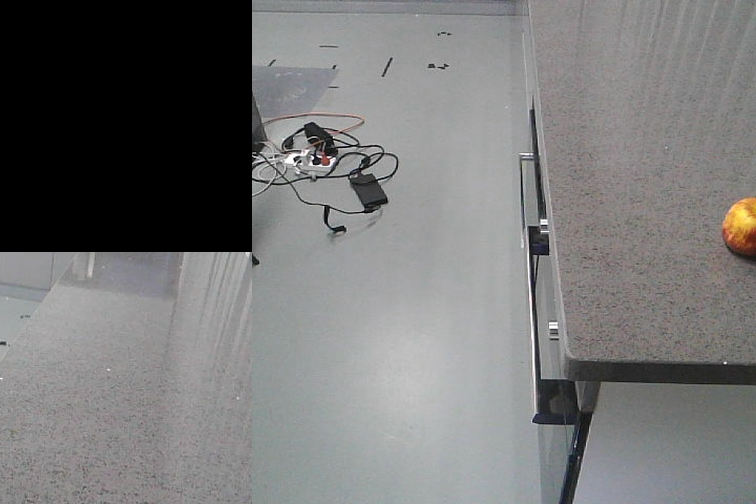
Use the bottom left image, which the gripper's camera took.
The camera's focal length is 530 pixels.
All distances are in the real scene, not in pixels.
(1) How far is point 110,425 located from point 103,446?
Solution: About 2.2 inches
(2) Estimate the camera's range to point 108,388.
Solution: About 33.4 inches
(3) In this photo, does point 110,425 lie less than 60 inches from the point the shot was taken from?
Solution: Yes
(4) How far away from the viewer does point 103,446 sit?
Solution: About 27.1 inches
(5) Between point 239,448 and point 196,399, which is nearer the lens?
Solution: Point 239,448
